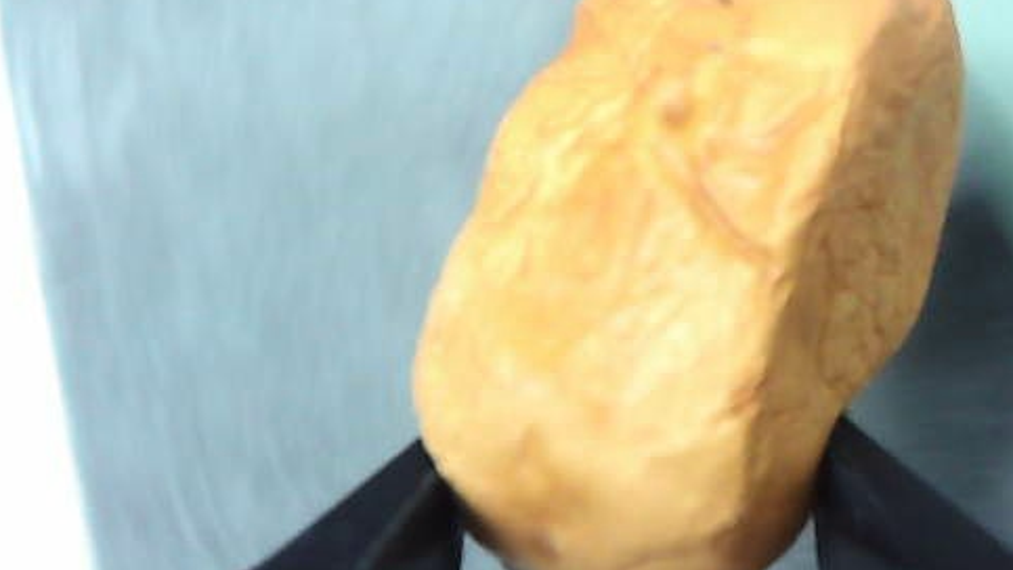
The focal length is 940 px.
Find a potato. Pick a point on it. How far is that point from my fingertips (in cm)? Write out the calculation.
Where the fingertips would meet: at (640, 445), depth: about 12.3 cm
Potato: at (688, 265), depth: about 8.6 cm
Ahead = object depth - fingertip depth = 8.6 - 12.3 = -3.7 cm
Right of the fingertips: about 0.4 cm
Down from the fingertips: about -2.5 cm
Distance = sqrt(ahead^2 + right^2 + down^2) = sqrt((-3.7)^2 + 0.4^2 + (-2.5)^2) = 4.5 cm
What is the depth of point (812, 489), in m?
0.11
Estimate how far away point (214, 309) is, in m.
0.23
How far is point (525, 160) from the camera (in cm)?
9.8
